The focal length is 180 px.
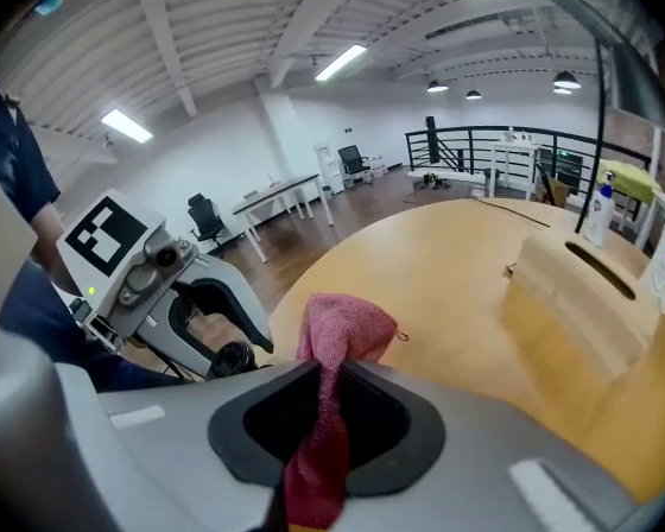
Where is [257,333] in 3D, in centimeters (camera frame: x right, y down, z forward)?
(-5.7, 5.1, 12.5)

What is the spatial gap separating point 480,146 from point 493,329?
4011 millimetres

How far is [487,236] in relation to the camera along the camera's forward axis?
0.333 metres

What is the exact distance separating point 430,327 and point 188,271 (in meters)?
0.296

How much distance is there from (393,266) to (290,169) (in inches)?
151.18

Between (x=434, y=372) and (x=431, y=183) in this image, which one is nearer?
(x=434, y=372)

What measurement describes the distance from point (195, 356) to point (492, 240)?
1.717ft

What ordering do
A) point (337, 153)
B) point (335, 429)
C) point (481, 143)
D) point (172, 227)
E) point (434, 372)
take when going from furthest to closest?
point (337, 153)
point (172, 227)
point (481, 143)
point (434, 372)
point (335, 429)

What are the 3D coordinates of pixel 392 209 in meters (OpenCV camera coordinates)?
(0.861, -0.817, 2.446)

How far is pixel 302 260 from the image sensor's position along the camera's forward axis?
2.077m

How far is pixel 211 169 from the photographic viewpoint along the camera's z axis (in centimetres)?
282.8

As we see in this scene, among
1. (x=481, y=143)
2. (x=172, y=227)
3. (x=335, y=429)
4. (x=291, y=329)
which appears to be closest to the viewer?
(x=335, y=429)

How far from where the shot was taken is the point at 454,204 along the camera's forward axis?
498 mm

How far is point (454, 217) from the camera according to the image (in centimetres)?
43.7

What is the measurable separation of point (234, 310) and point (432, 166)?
13.916 ft

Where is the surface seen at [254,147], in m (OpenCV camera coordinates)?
(-1.526, -2.337, 3.015)

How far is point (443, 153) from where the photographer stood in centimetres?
303.0

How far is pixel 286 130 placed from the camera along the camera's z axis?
3084 millimetres

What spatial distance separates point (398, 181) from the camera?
11.419ft

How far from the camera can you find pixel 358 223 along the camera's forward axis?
94.08 inches

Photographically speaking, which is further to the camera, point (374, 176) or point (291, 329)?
point (374, 176)

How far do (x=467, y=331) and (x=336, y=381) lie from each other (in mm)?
214

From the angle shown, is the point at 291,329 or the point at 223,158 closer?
the point at 291,329
